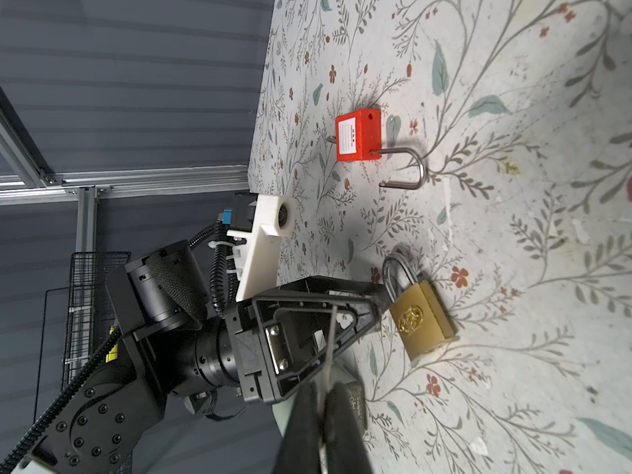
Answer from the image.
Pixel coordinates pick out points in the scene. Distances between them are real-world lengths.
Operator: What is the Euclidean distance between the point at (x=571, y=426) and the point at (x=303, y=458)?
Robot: From the point at (x=571, y=426) to the point at (x=303, y=458) it is 6.0 in.
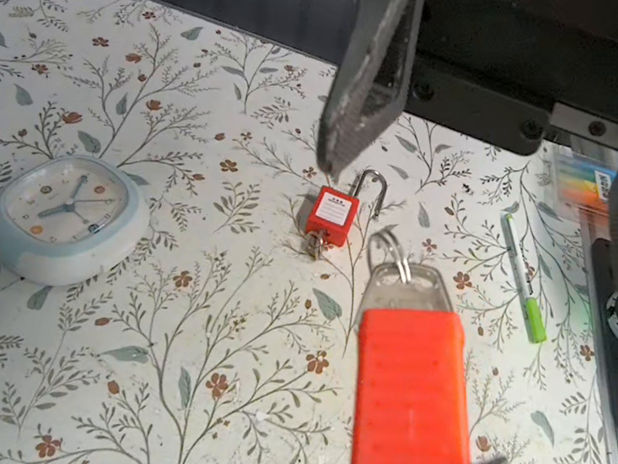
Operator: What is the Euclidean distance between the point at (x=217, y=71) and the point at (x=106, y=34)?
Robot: From the point at (x=217, y=71) to the point at (x=106, y=34) it is 4.9 in.
